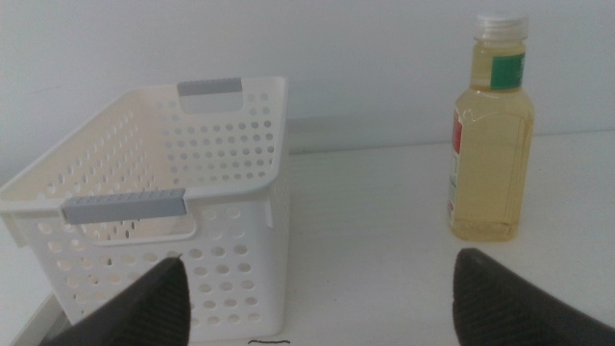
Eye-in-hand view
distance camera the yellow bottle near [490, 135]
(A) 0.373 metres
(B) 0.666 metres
(A)
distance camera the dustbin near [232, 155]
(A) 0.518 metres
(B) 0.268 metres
(A)
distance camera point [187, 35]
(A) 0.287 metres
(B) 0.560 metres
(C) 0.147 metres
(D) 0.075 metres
(B)
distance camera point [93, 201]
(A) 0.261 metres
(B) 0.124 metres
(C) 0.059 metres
(A)
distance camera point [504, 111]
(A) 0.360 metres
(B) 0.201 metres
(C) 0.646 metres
(A)
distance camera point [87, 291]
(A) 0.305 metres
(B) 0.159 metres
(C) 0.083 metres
(A)
